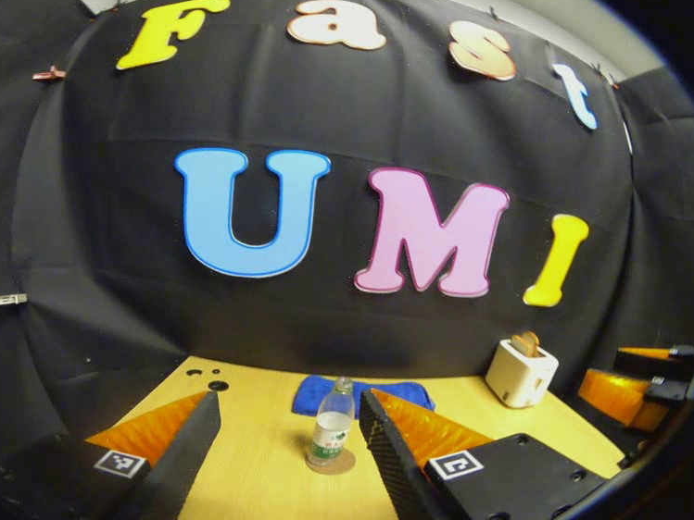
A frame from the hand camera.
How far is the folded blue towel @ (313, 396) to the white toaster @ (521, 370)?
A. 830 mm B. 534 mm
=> B. 534 mm
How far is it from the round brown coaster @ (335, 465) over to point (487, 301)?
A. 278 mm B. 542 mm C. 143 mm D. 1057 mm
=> B. 542 mm
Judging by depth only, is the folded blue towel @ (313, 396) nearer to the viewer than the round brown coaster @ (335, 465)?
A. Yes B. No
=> B. No
